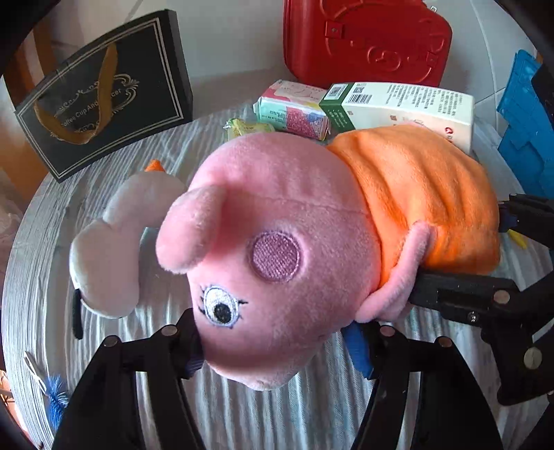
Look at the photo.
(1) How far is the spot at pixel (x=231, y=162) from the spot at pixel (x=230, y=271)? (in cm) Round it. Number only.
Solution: 4
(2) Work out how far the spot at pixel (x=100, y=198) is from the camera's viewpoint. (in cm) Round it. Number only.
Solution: 19
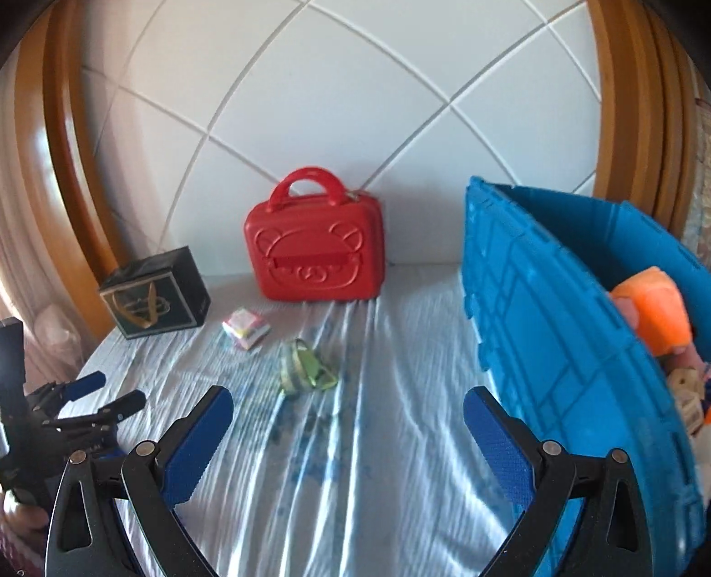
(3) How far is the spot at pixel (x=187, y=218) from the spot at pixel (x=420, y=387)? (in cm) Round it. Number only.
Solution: 76
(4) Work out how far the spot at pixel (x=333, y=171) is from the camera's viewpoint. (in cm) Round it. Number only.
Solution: 63
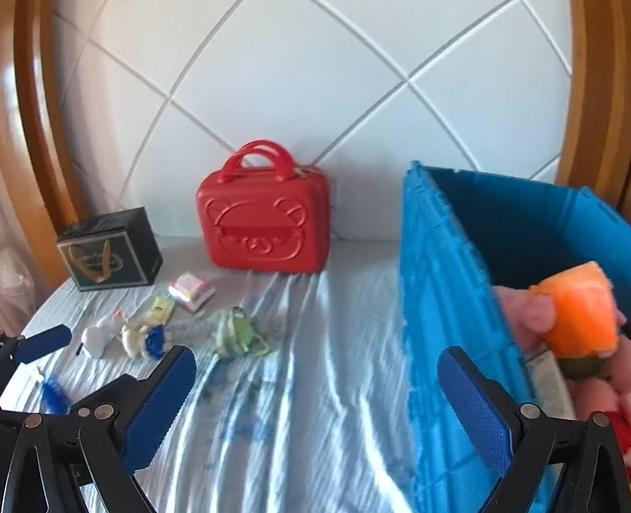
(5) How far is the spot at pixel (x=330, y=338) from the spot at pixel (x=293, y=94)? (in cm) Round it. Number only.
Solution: 54
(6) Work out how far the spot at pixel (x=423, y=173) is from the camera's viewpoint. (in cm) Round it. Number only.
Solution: 39
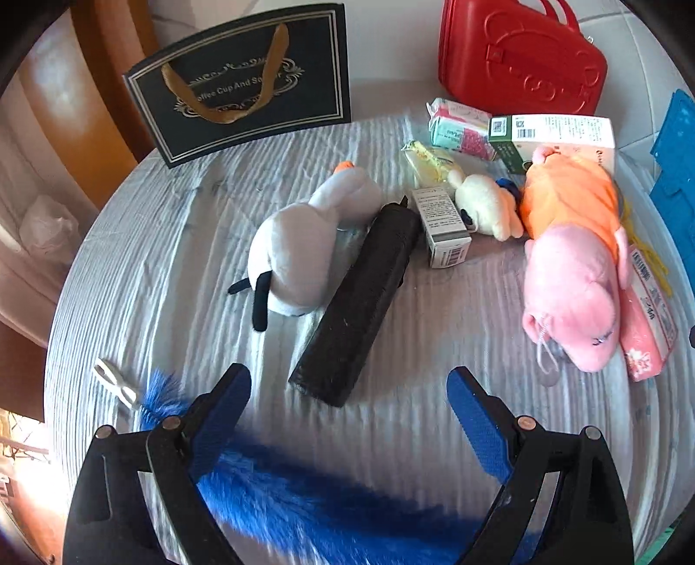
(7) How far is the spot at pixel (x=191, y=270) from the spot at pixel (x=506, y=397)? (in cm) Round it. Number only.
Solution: 27
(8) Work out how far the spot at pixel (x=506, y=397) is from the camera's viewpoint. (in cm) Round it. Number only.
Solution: 15
